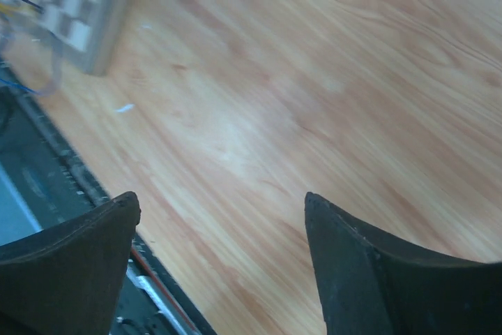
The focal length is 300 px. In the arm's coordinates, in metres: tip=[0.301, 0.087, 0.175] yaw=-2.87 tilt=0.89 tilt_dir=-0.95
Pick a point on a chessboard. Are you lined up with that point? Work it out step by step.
Chessboard: pixel (84, 21)
Where the gripper would land if lowered vertically: (291, 174)
Offset right in the image ≈ -0.262 m
Offset up in the image ≈ 0.190 m
Image right, in the arm's axes = (cos(yaw), sin(yaw)) = (cos(-2.87), sin(-2.87)) = (-0.963, -0.268)
Image up, in the arm's axes = (-sin(yaw), cos(yaw)) = (0.268, -0.963)
Move = offset right × image right + offset up × image up = -0.262 × (-0.963, -0.268) + 0.190 × (0.268, -0.963) = (0.303, -0.113) m
New position = tip + move = (0.301, 0.087) + (0.303, -0.113) = (0.604, -0.026) m
Length of the move = √(0.303² + (-0.113)²) = 0.323 m
Lined up (within 0.02 m)? 0.323 ≥ 0.02, so no
